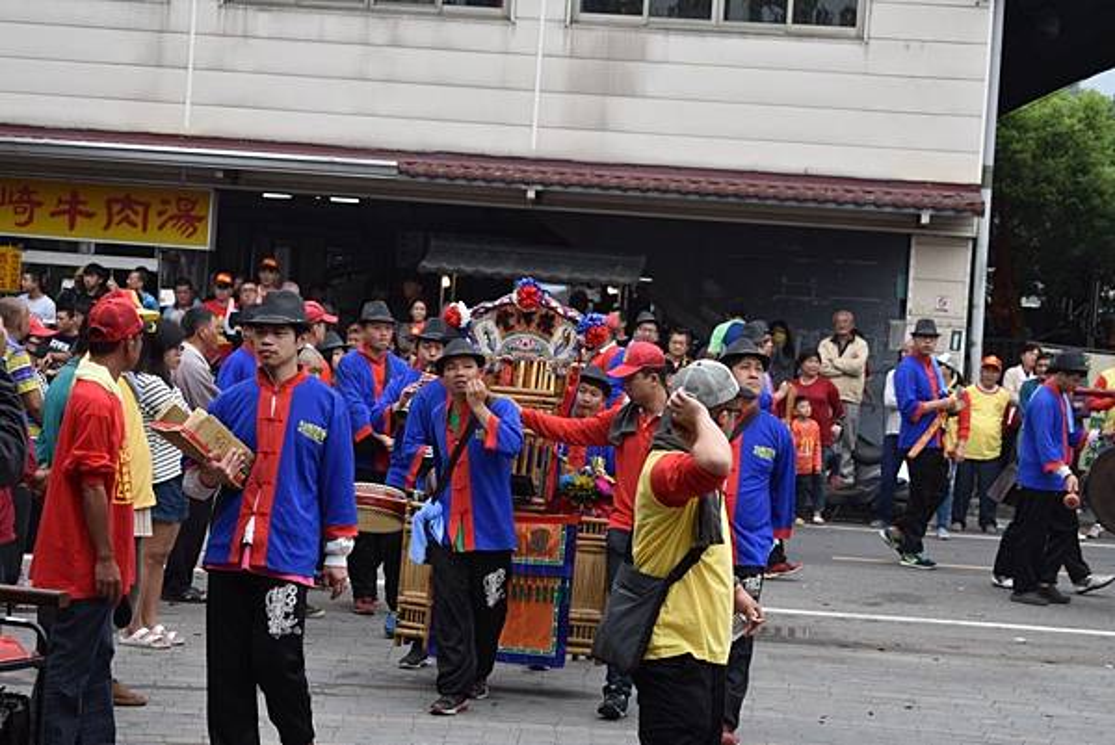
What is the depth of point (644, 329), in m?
16.58
